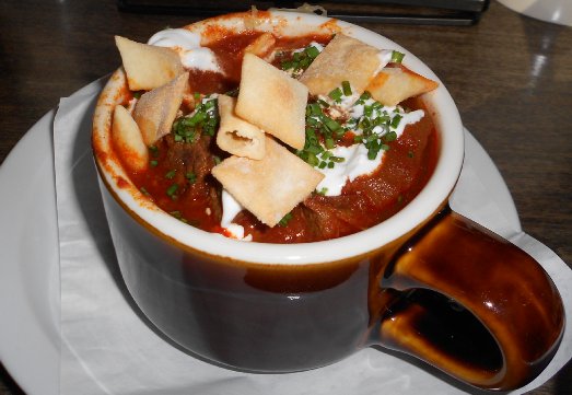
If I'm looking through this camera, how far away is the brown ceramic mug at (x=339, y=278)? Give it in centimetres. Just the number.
33.5
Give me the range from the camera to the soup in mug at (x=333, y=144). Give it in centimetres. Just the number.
35.9
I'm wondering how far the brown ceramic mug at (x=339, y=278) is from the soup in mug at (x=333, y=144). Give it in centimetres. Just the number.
4.8
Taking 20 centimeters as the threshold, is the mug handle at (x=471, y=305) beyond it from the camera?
Yes
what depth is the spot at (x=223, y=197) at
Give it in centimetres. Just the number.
34.3
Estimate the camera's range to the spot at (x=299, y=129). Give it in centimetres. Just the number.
34.7
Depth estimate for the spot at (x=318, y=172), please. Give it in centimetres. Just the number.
34.7
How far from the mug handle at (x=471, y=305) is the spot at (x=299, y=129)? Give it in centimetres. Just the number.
7.5
